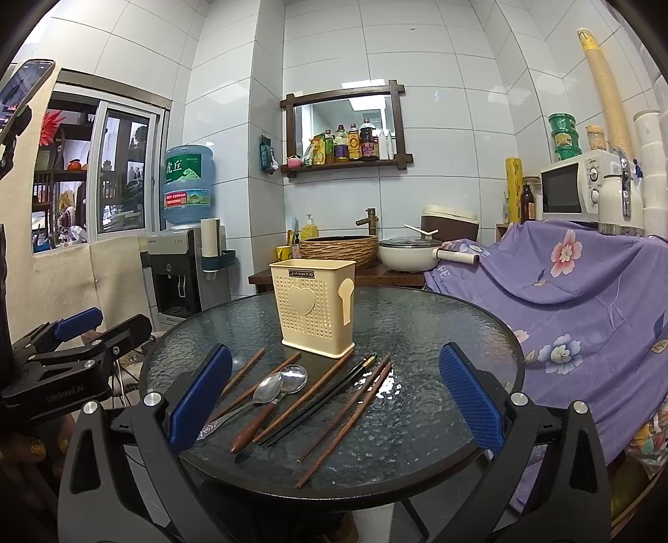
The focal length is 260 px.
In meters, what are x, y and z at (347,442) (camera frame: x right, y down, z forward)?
(0.015, 0.185, 0.232)

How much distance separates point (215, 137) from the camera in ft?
3.843

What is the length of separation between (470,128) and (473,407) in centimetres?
162.8

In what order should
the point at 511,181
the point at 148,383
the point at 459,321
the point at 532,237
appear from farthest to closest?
the point at 511,181 > the point at 532,237 > the point at 459,321 > the point at 148,383

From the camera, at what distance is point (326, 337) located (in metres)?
0.423

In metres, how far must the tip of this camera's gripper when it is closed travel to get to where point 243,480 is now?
0.189

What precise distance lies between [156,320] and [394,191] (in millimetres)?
1505

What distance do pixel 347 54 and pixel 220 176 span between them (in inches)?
46.44

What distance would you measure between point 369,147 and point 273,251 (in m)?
0.790

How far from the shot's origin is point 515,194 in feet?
3.455

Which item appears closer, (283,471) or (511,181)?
(283,471)

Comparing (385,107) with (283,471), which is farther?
(385,107)

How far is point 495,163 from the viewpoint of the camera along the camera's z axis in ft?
3.963

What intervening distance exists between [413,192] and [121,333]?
4.828 ft

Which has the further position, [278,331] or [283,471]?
[278,331]

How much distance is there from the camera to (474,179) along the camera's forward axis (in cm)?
126.5

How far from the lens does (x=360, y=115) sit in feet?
4.464

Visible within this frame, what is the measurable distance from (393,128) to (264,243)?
1.002m

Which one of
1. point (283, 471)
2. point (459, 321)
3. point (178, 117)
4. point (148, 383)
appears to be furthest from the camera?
point (178, 117)

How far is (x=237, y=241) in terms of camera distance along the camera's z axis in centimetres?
124.1

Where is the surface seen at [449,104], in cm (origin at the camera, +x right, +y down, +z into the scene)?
(70.4, -99.9, 120.3)

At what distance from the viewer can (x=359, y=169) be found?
56.13 inches

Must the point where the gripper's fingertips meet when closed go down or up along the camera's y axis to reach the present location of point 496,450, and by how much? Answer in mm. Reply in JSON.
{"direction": "down", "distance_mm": 22}

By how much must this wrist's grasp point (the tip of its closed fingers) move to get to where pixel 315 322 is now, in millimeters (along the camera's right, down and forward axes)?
(-31, 52, 298)

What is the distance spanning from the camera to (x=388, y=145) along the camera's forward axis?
4.260 feet

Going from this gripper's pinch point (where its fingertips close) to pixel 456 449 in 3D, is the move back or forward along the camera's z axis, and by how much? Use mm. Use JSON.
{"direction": "forward", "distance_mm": 65}

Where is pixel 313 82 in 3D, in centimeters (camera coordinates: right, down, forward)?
(-13.3, -124.6, 137.1)
